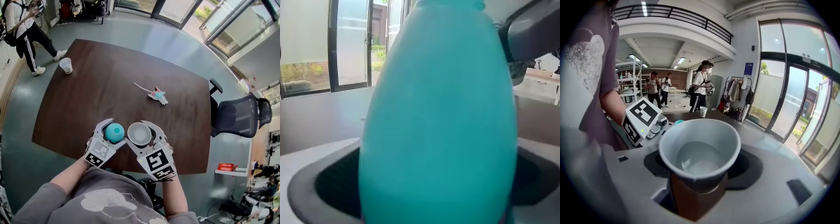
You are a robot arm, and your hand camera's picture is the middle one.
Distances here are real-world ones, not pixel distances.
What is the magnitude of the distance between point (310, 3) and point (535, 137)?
9.509ft

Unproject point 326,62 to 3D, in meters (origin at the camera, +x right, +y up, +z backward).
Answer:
(-1.650, 0.751, -1.996)

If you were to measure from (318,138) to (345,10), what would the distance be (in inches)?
99.43

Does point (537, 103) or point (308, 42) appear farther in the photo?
point (308, 42)

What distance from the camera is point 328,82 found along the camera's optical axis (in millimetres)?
2175

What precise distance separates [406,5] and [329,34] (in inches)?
67.09

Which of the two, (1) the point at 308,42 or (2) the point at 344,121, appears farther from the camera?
(1) the point at 308,42

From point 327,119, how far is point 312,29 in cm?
232.3

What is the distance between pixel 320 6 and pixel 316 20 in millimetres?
240

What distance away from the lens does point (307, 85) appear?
1.963 m

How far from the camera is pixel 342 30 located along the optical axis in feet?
6.203

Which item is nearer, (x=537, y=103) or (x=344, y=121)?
(x=344, y=121)

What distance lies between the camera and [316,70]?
6.425 feet

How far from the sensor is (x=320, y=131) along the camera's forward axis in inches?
12.18

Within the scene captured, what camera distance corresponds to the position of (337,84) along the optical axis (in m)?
2.245

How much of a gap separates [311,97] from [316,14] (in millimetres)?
2189

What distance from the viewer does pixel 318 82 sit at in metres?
2.065

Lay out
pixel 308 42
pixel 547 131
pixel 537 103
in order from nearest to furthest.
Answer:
1. pixel 547 131
2. pixel 537 103
3. pixel 308 42

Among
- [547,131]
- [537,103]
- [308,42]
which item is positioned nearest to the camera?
[547,131]

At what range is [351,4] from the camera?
5.706 feet

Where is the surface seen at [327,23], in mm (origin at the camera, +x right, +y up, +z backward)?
(-1592, 1343, -1671)

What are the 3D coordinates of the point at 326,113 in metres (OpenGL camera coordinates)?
(-0.287, -0.020, -0.385)

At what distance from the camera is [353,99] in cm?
49.6
